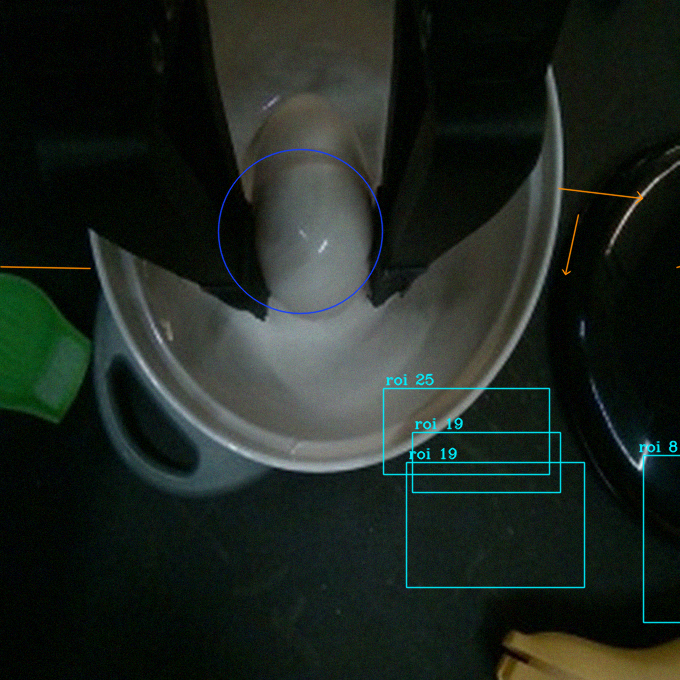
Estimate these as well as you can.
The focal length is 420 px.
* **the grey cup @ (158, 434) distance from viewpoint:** 143 mm
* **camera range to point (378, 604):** 139 mm
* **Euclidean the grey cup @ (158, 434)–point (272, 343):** 46 mm
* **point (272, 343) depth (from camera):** 143 mm
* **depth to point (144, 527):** 143 mm
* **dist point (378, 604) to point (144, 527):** 82 mm
